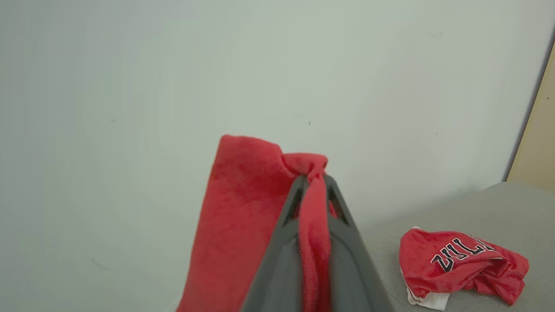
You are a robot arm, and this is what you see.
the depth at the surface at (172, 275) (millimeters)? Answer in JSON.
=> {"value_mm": 559}
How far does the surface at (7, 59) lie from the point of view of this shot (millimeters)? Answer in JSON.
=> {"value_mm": 354}
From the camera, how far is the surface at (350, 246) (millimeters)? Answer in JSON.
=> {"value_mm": 71}
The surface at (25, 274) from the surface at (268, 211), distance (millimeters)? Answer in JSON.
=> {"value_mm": 518}
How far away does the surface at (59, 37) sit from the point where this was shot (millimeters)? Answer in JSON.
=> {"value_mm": 374}
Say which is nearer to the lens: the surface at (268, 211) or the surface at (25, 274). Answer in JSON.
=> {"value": "surface at (268, 211)"}
